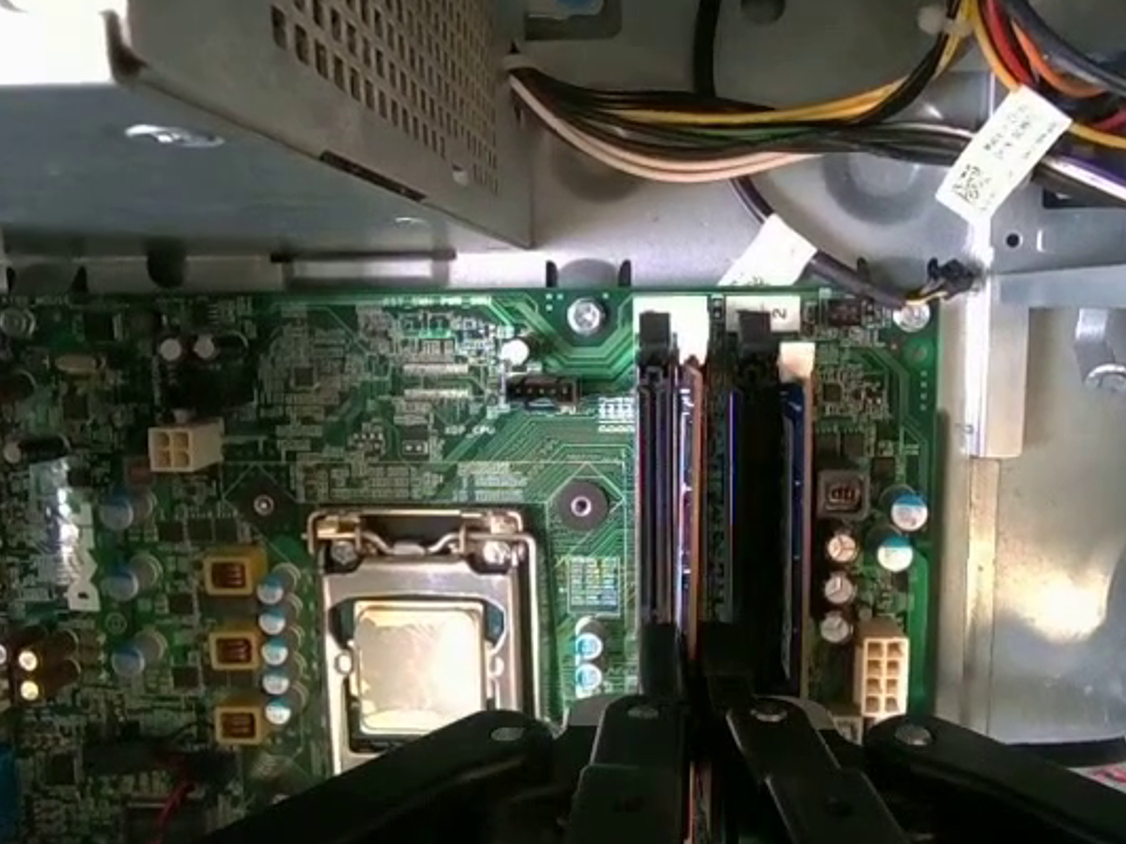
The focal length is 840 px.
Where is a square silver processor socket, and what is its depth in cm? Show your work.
Location: (418, 680)
Opposite edges: (354, 668), (485, 668)
Size in the image = 485 − 354 = 131 px
Actual size ≈ 3.1 cm
Distance from the camera = focal length × actual size ÷ size in the image = 840 × 3.1 ÷ 131 = 19.9 cm
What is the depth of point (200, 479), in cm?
19.6
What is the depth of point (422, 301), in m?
0.190
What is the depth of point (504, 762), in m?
0.099
